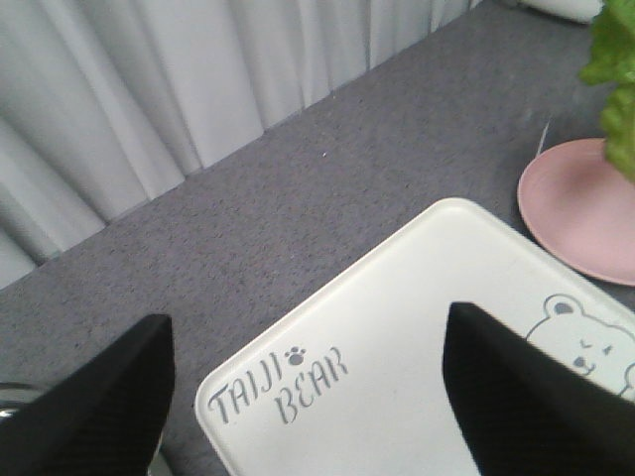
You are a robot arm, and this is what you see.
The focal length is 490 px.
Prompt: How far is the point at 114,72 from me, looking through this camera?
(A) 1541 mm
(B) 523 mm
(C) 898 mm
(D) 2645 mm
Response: (B)

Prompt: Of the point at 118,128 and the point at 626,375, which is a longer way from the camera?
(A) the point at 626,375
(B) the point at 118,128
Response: (B)

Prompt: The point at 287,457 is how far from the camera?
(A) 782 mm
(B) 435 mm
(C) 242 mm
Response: (B)

